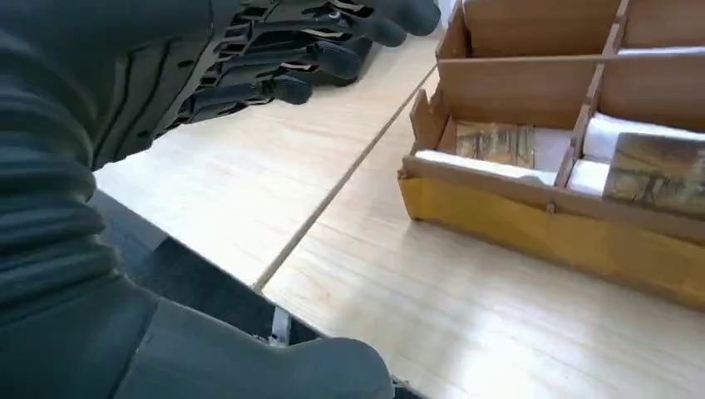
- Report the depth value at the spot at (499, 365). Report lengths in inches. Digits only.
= 7.8
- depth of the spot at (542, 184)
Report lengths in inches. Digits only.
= 7.6
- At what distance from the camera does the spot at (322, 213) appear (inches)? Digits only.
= 13.0
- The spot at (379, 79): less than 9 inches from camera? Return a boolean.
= false
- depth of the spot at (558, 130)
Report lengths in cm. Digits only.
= 24.1
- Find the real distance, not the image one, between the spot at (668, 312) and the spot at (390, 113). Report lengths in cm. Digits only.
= 30.1
